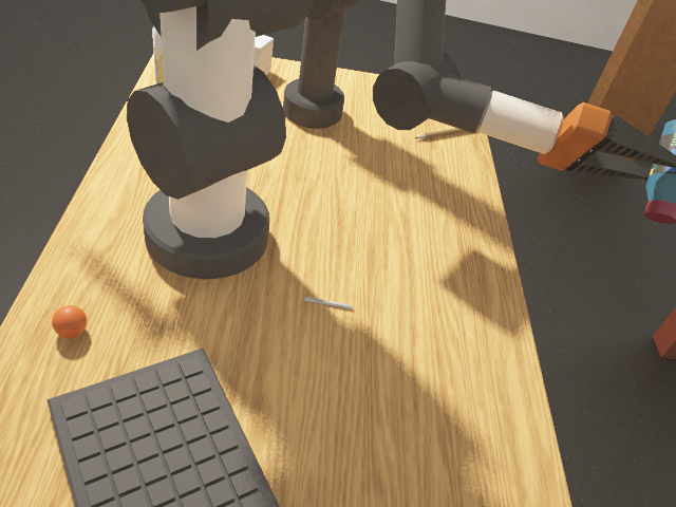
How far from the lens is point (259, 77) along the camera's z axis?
1.833ft

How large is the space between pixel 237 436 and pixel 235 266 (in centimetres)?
18.6

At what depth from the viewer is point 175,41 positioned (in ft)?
1.574

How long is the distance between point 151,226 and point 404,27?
0.317 m

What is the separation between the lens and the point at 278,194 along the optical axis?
736mm

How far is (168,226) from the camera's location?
62.1 centimetres

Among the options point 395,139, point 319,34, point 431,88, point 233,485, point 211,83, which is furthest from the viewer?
point 395,139

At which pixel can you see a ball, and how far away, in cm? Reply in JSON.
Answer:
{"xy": [69, 321], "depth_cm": 53.4}

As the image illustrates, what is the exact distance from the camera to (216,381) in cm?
52.6

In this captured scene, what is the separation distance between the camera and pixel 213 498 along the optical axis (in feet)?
1.487

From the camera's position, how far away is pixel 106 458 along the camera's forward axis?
0.465 meters

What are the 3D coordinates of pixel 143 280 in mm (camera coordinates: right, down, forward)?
(-192, 27, 612)

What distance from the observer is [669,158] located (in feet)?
1.905

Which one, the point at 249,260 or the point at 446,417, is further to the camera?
the point at 249,260

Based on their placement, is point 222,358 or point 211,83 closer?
point 211,83

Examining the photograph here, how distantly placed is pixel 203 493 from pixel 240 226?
0.273 m

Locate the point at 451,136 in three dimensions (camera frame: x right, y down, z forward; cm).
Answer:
(16.2, -16.6, 88.4)

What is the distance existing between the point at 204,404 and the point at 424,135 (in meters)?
0.510
